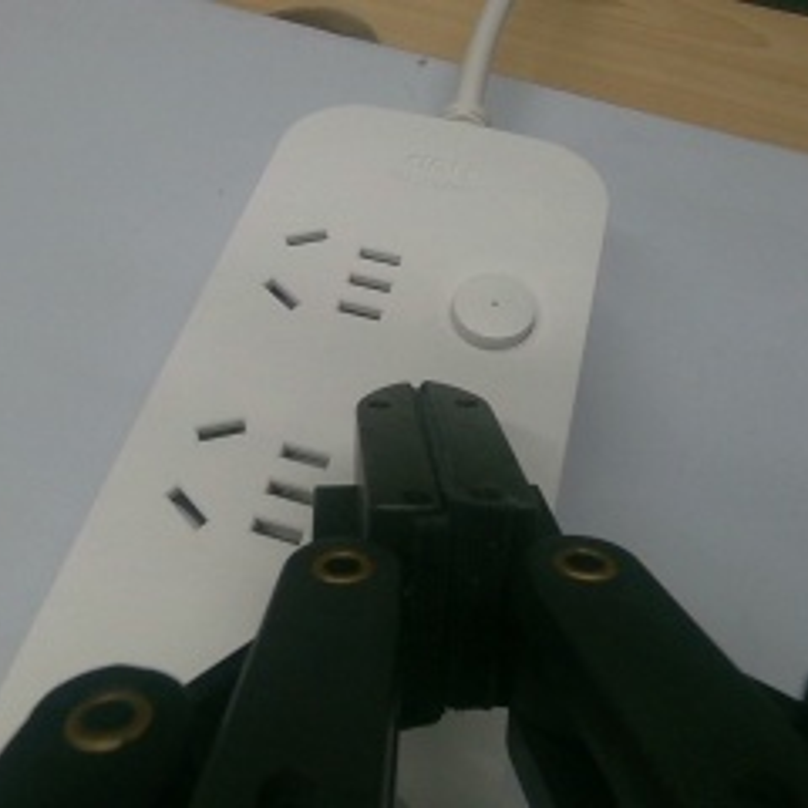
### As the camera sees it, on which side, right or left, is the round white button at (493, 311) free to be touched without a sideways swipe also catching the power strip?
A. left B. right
B. right

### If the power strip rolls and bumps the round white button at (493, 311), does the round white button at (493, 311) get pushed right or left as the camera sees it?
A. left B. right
B. right

